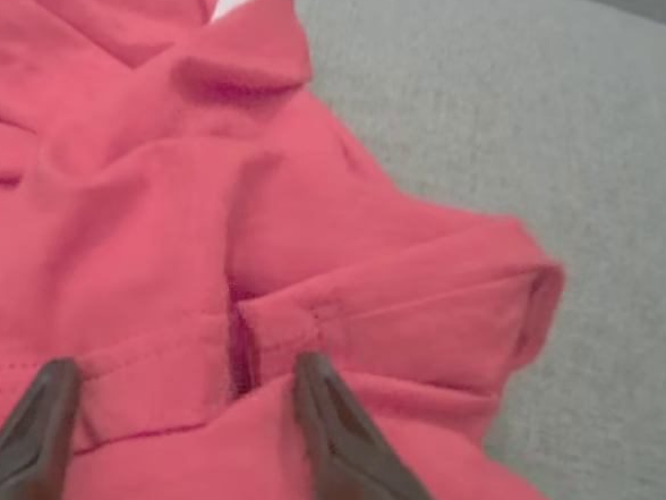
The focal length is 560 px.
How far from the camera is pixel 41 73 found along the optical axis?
165 mm

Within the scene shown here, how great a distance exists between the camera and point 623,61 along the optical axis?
250 mm

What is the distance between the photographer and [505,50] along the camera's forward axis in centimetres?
23.4

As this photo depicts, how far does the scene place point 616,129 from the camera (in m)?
0.221

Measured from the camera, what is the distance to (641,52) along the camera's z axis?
258 millimetres

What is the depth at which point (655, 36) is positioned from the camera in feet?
0.882
